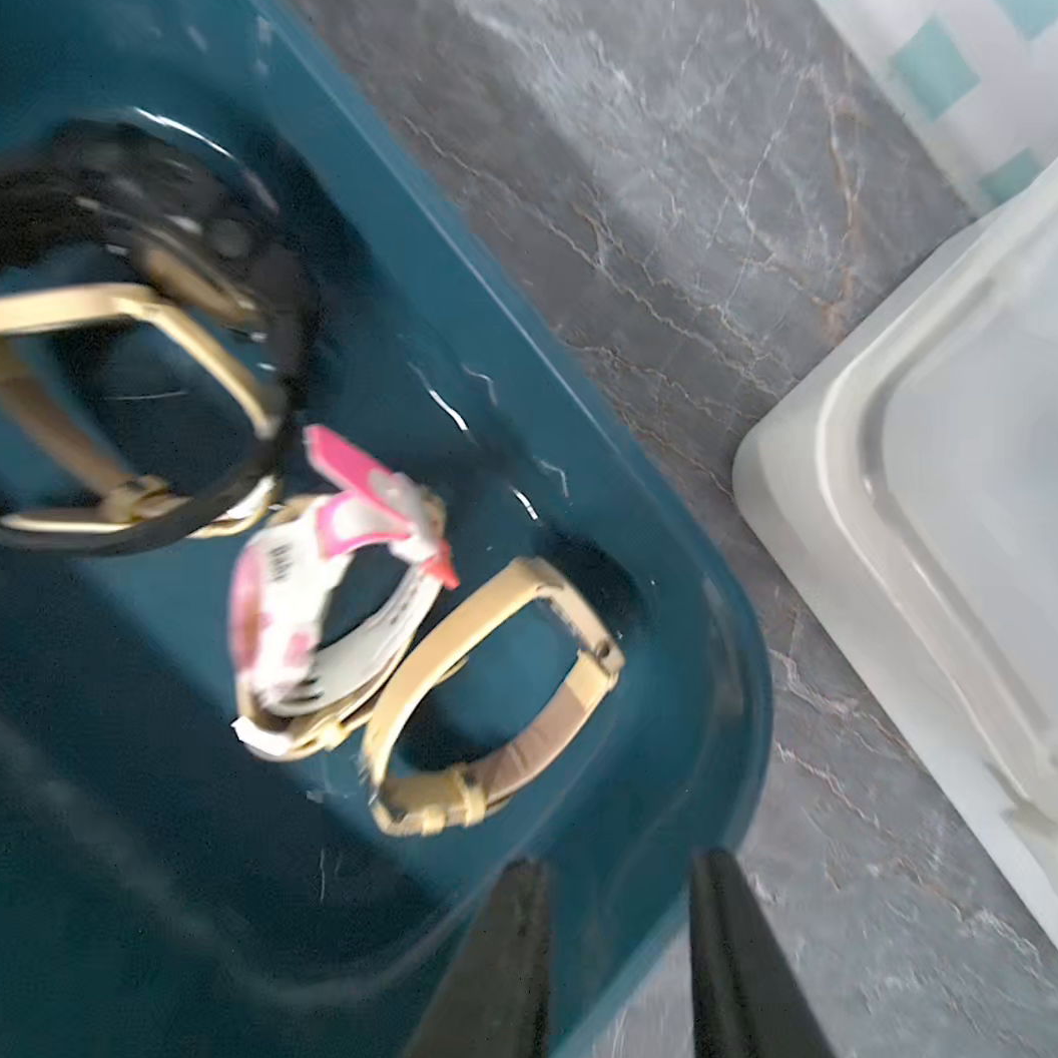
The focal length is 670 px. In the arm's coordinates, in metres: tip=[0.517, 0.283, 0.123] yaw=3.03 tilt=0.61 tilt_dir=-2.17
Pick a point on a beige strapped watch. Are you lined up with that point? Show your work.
Beige strapped watch: pixel (425, 803)
Going straight down, the gripper lands at: (509, 745)
Error right in the picture ~ -0.023 m
Error up in the picture ~ -0.011 m
Picture right, in the arm's axes = (cos(yaw), sin(yaw)) = (cos(3.03), sin(3.03)) = (-0.994, 0.111)
Picture up, in the arm's axes = (-sin(yaw), cos(yaw)) = (-0.111, -0.994)
Move = error right * picture right + error up * picture up = -0.023 * (-0.994, 0.111) + (-0.011) * (-0.111, -0.994) = (0.024, 0.008) m
Goal = tip + move = (0.517, 0.283) + (0.024, 0.008) = (0.541, 0.291) m
Length of the move = sqrt(0.024**2 + 0.008**2) = 0.025 m
Lined up (within 0.02 m)? 0.025 >= 0.02, so no
